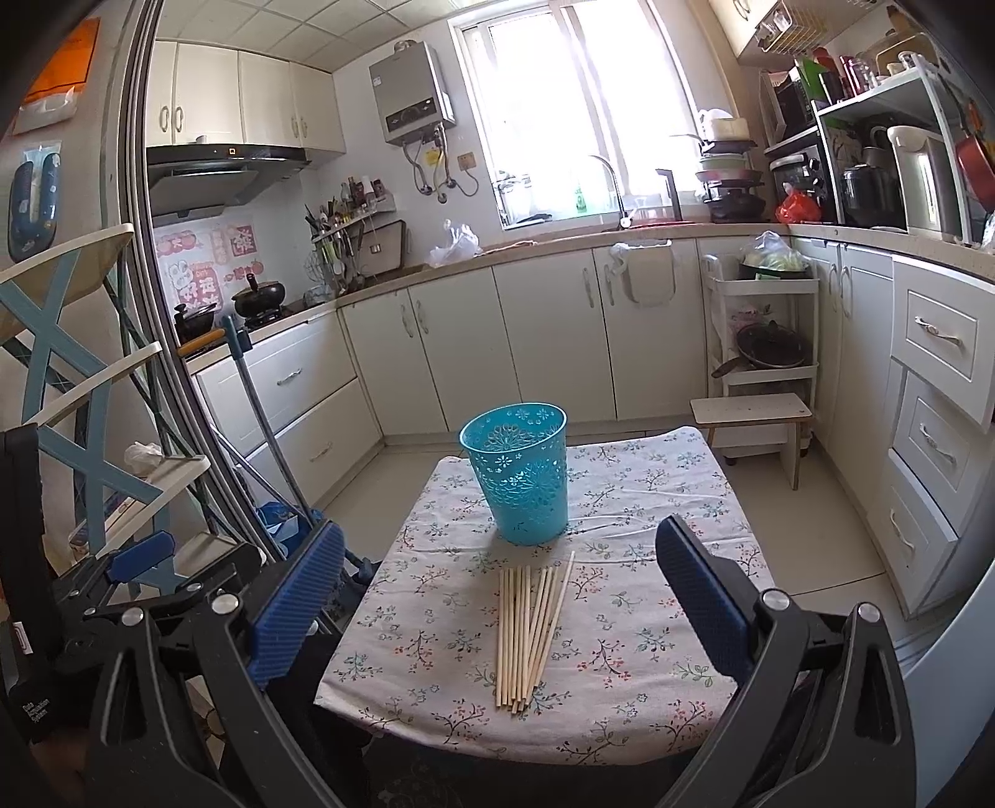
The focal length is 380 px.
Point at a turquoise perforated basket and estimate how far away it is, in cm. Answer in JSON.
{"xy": [505, 459], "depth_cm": 43.3}
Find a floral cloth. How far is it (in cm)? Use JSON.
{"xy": [630, 688], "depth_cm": 27.4}
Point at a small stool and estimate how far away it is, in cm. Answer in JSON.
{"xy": [782, 408], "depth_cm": 92.3}
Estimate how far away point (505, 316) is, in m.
1.423
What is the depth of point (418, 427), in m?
1.790
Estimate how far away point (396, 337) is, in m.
1.598
